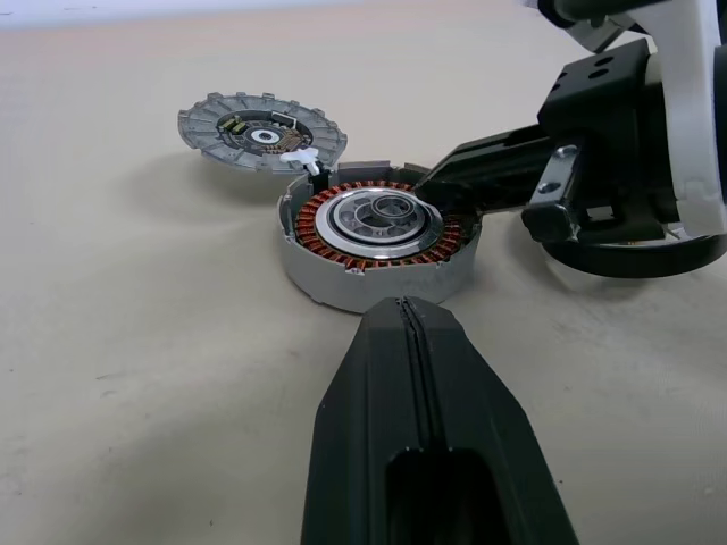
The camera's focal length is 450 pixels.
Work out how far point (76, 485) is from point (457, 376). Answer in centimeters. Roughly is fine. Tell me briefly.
Best guess: 13 cm.
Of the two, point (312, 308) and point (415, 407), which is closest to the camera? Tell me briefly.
Point (415, 407).
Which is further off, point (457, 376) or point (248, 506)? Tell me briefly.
Probably point (248, 506).
